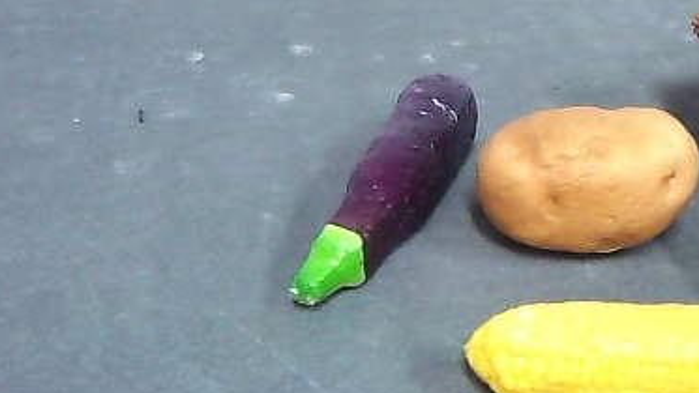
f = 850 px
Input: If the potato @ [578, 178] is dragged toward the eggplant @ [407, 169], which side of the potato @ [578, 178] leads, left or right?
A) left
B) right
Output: A)
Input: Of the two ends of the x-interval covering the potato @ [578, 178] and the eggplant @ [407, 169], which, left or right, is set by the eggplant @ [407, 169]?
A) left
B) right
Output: A)
